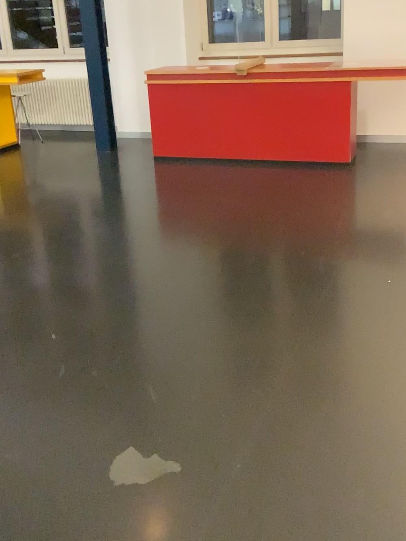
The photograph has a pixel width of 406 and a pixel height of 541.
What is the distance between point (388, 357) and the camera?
2742 mm

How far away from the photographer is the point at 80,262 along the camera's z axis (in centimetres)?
395

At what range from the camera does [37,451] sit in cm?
232

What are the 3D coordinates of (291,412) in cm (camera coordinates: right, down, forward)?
(33, 52, 244)

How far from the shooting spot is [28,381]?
9.00 feet

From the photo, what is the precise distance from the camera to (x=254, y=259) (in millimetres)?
3865

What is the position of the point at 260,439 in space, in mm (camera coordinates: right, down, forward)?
(200, 585, 2304)

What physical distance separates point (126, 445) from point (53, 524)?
0.39m

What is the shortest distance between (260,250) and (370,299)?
915 mm

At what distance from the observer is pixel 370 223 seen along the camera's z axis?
4.31 meters

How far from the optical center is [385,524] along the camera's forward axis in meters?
1.91

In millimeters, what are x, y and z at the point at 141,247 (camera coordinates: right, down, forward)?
(-391, -147, 4131)

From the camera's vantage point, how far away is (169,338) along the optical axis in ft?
9.88

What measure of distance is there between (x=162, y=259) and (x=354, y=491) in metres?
2.14

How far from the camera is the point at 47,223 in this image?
4.69 m
